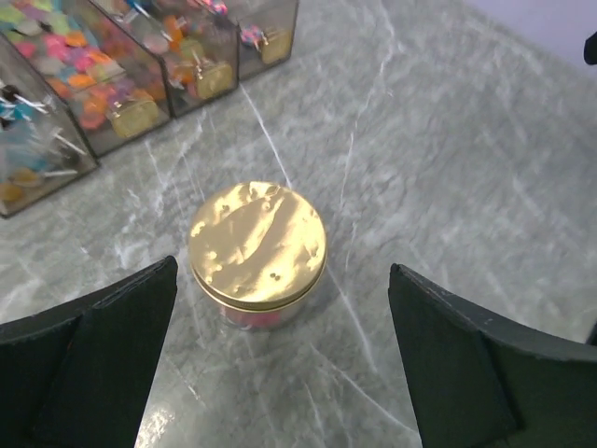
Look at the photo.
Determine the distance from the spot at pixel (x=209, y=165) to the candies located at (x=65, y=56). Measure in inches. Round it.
7 in
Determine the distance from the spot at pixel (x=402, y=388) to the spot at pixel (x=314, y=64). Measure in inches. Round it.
13 in
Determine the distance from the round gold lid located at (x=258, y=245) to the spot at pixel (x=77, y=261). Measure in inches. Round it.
6 in
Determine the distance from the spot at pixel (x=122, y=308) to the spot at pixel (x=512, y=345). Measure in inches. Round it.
4 in
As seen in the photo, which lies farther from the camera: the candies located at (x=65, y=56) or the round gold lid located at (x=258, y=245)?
the candies
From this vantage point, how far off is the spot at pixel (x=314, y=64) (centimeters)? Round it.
41 cm
